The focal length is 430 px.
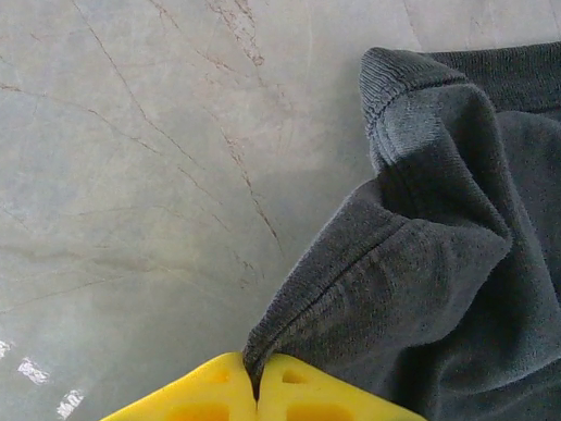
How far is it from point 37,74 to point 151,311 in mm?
83

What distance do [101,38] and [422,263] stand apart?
0.368 ft

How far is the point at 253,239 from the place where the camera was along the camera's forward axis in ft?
0.488

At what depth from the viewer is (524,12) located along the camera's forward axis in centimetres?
16.4

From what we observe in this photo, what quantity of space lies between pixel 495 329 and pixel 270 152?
9.8cm

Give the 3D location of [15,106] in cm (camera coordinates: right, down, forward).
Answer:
(-7.9, -3.1, 12.3)

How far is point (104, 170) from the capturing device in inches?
5.20

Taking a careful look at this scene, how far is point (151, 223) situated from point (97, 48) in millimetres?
56

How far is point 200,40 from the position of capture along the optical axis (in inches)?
5.29

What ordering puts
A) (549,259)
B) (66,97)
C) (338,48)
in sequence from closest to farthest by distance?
(66,97)
(338,48)
(549,259)

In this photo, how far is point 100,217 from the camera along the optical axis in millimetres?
134

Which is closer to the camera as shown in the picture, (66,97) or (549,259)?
(66,97)

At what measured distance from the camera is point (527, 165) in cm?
17.2

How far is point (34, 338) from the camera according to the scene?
0.438ft

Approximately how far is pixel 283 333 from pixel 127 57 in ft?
0.315

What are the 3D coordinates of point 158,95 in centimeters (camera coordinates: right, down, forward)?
(-3.9, -3.6, 13.3)

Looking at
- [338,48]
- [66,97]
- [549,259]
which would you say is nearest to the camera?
[66,97]

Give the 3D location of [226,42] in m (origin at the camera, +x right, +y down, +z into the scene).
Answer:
(-0.017, -0.054, 0.137)

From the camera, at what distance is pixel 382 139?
0.139 m

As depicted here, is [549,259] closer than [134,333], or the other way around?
[134,333]

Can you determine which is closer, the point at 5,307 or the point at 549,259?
the point at 5,307

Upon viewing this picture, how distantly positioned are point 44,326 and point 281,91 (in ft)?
0.362

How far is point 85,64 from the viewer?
4.97 inches
